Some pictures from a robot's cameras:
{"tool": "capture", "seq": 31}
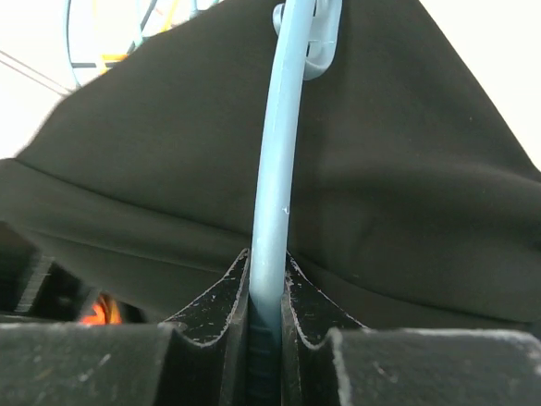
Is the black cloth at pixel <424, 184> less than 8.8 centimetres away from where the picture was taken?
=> No
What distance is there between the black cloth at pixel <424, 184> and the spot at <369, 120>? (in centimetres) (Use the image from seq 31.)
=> 3.8 centimetres
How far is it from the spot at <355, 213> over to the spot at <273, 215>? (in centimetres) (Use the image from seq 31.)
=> 6.8 centimetres
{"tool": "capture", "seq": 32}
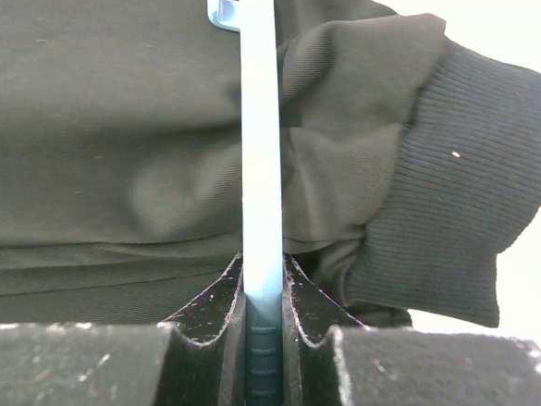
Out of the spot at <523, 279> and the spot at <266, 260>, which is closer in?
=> The spot at <266, 260>
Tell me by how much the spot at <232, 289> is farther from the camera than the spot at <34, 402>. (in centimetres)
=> 6.8 centimetres
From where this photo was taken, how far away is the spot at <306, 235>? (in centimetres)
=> 14.5 centimetres
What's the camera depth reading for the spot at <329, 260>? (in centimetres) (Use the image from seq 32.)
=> 15.4 centimetres
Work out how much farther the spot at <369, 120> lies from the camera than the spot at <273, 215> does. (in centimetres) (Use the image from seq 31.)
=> 6.8 centimetres
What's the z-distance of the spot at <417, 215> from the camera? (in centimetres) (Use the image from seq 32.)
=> 15.3 centimetres
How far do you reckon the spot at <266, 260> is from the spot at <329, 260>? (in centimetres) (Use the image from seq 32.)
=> 5.5 centimetres
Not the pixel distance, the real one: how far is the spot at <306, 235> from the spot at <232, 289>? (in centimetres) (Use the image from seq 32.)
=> 5.3 centimetres
